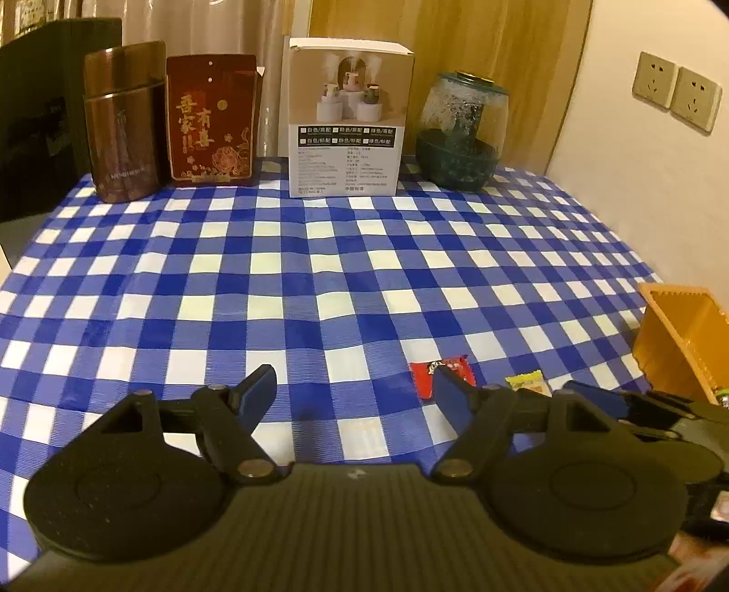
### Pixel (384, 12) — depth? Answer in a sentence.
Pixel (384, 12) sits about 36.4 cm away.

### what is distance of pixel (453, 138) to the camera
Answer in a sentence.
It's about 40.9 cm away.

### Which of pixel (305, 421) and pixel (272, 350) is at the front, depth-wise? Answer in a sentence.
Pixel (305, 421) sits closer.

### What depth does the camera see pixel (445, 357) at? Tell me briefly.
About 23.9 cm from the camera.

